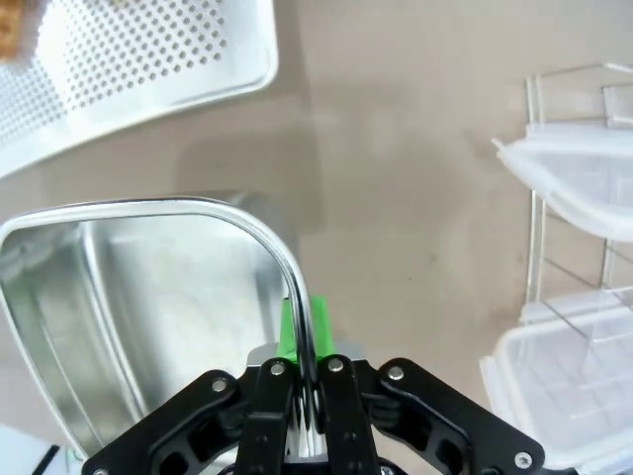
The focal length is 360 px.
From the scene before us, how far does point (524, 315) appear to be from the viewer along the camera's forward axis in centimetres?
29.0

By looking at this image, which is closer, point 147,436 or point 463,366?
point 147,436

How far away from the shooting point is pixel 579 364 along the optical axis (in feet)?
0.769

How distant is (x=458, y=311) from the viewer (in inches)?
11.73

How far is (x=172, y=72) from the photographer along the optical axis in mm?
262

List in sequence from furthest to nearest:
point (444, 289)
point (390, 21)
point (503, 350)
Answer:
1. point (444, 289)
2. point (503, 350)
3. point (390, 21)

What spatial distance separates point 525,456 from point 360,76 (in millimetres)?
261

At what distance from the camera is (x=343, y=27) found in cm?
24.3

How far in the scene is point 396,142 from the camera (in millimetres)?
265

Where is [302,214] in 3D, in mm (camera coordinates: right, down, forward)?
(-12, -26, 288)

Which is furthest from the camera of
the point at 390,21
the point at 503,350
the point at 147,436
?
the point at 503,350

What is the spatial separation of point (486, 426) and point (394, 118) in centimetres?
23.3

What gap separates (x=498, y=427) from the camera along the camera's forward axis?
7.5 cm

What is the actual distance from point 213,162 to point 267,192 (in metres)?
0.052

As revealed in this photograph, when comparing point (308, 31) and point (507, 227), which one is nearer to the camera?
point (308, 31)

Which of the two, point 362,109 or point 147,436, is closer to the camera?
point 147,436

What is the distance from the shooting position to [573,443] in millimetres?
172

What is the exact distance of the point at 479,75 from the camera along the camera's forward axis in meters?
0.242

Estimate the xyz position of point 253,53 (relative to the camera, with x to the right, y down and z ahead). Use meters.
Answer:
(-0.051, -0.153, 0.254)

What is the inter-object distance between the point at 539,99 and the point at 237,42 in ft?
0.827

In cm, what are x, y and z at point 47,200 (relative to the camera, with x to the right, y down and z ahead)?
(-29.1, -4.9, 30.9)

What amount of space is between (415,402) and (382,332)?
22.4cm

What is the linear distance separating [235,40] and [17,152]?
0.950 ft
